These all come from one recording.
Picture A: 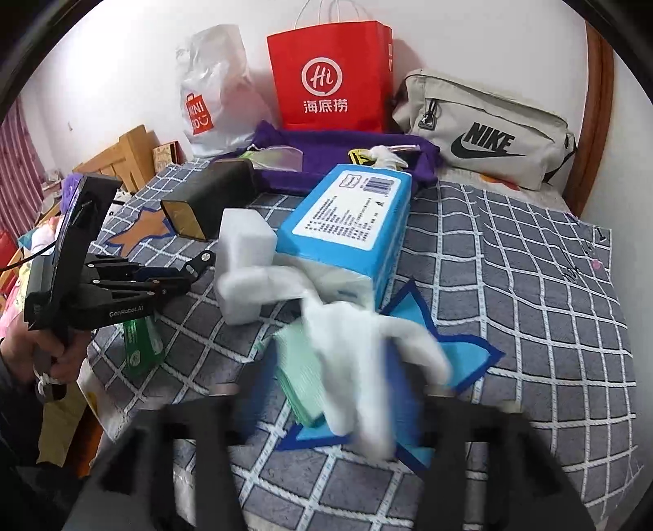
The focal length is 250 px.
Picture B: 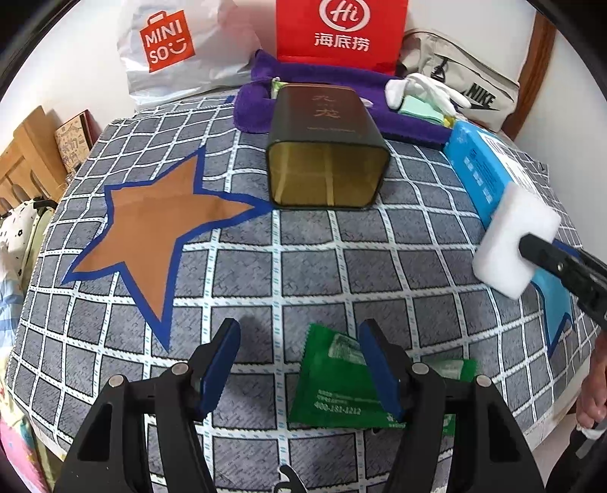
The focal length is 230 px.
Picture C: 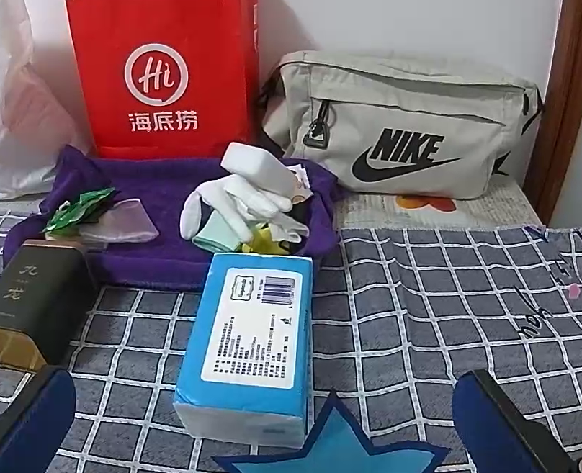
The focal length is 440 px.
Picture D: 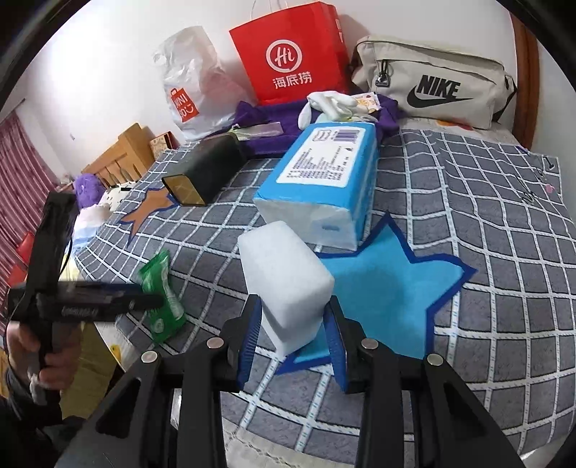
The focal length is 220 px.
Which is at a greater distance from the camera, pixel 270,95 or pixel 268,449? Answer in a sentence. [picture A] Of pixel 270,95 and pixel 268,449, the one farther from the camera is pixel 270,95.
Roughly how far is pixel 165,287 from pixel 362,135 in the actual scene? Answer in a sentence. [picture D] Measured point to point, pixel 165,287 and pixel 362,135 are 276 millimeters apart.
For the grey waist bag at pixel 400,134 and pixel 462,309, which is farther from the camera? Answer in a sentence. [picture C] Of the grey waist bag at pixel 400,134 and pixel 462,309, the one farther from the camera is the grey waist bag at pixel 400,134.
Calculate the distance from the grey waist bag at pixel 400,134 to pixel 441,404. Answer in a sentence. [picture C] A string stretched from the grey waist bag at pixel 400,134 to pixel 441,404 would measure 335 millimeters.
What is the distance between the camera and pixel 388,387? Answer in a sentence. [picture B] The camera is separated from pixel 388,387 by 71 millimeters.
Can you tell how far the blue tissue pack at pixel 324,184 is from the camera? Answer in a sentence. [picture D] The blue tissue pack at pixel 324,184 appears at a camera distance of 174 millimeters.
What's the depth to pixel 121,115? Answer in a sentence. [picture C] The distance from the camera to pixel 121,115 is 550 millimeters.
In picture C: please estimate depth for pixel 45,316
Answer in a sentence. Looking through the camera, pixel 45,316 is about 330 millimeters away.
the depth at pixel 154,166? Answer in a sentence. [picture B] From the lens, pixel 154,166 is about 198 millimeters away.
